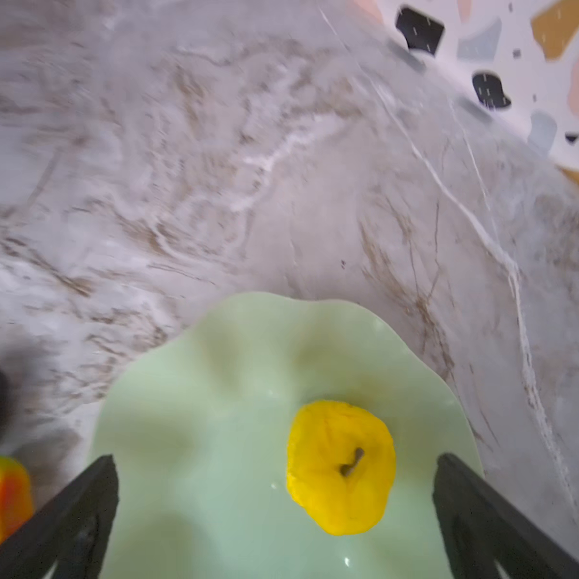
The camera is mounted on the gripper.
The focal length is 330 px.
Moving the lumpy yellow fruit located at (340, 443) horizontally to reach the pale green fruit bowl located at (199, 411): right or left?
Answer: left
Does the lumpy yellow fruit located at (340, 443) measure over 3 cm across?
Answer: yep
